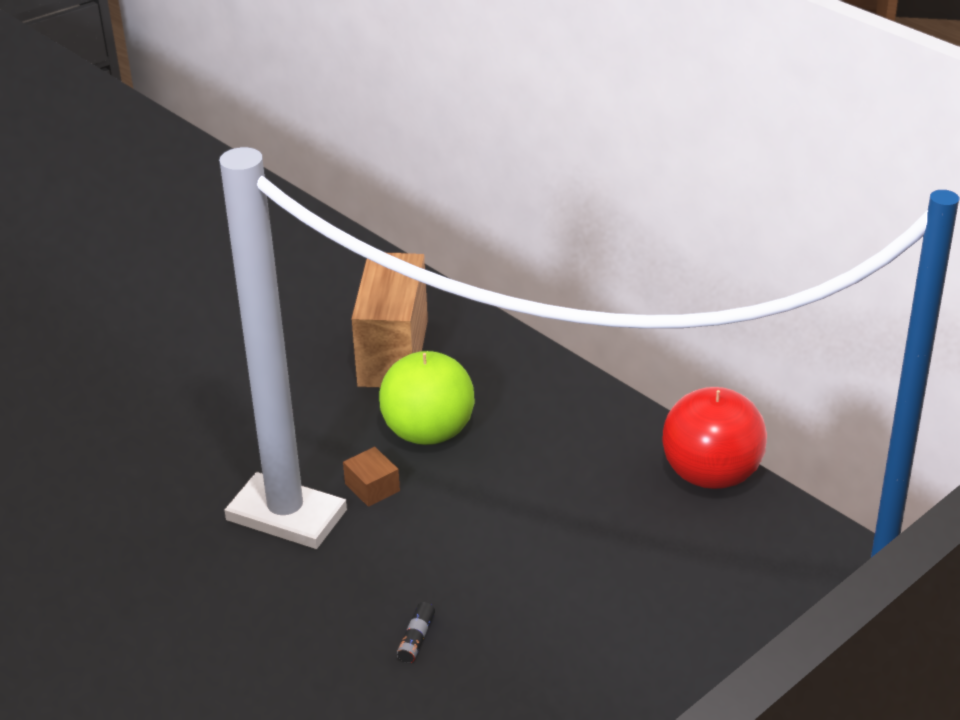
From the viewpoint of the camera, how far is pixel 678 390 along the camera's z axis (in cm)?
205.3

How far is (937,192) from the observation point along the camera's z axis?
0.969 meters

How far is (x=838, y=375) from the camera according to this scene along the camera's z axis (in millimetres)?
1836

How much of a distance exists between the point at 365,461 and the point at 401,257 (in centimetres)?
22.8

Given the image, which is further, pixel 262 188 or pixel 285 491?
pixel 285 491

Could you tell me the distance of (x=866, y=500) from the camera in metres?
1.892

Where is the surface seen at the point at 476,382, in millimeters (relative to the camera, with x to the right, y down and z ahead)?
(-3, 20, 1523)

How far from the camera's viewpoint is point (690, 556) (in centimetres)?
134.4

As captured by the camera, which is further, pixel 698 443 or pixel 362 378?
pixel 362 378

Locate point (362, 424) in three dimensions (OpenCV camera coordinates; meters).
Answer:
(-0.102, 0.056, 1.481)

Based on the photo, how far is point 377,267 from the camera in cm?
153.7

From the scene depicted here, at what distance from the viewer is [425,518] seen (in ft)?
4.546

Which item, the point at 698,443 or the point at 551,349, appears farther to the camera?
the point at 551,349

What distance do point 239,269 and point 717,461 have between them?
0.411m

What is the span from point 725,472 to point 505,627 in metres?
0.222

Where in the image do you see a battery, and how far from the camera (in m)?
[415, 632], 1.269 m

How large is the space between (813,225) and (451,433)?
21.07 inches

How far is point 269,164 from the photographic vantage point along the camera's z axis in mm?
2536
